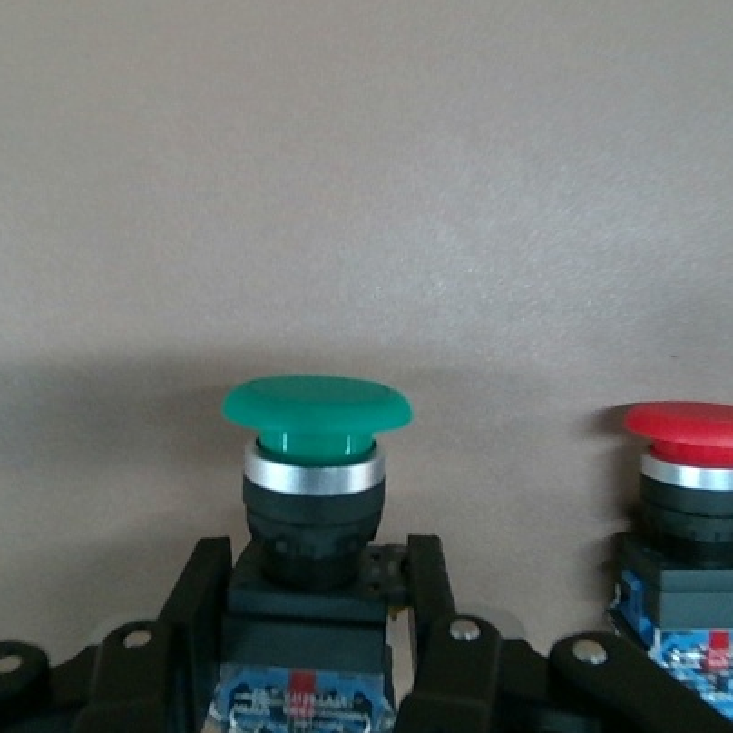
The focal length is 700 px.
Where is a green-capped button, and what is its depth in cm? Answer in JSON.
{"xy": [312, 420], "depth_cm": 13.4}
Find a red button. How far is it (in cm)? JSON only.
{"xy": [695, 434], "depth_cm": 17.2}
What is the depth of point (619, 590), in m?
0.194
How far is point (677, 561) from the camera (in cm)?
17.7
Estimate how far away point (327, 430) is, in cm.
13.4
